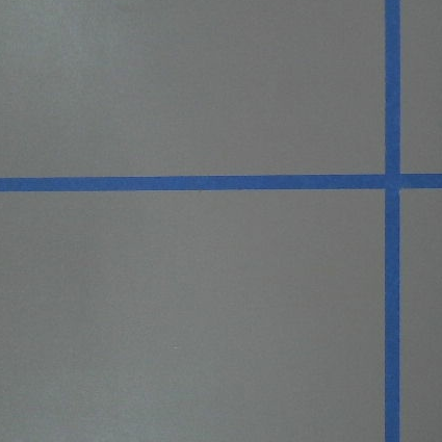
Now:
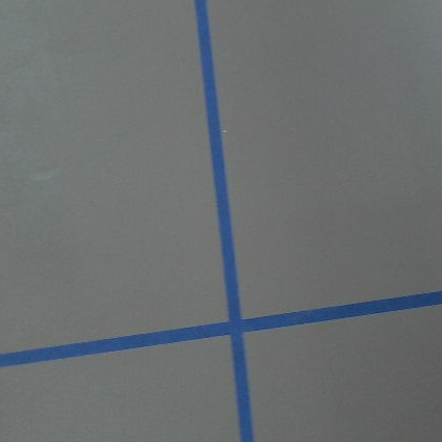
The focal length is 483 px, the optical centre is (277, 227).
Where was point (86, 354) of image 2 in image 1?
[227, 188]
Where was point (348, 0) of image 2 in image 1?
out of view
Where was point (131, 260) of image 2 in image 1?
[284, 93]
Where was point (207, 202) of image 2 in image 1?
[377, 35]
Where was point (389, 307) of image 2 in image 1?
out of view
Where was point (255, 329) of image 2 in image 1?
[413, 186]
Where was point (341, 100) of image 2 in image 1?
out of view
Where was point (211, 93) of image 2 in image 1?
out of view
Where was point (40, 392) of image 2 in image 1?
[175, 222]
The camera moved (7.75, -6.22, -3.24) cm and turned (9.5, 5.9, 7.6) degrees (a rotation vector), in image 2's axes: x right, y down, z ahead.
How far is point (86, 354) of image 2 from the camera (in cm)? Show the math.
Match in image 1: (227, 188)
Lens distortion: small
Without the rotation = (227, 188) rotated by (-9.5, -5.9, -7.6) degrees = (176, 279)
Shift in x = 176 - 86 = 90 px
Pixels from centre = 176 - 277 = -101 px
Depth = (focal length × move right - pixels from centre × move ahead) / shift = (483 × 7.75 - (-101) × (-3.24)) / 90 = (3743.25 - 327.24) / 90 = 3416.01 / 90 = 38.0 cm
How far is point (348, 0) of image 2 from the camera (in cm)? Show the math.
Match in image 1: out of view, so can't triangulate
Depth by eye ≈ 41.8 cm
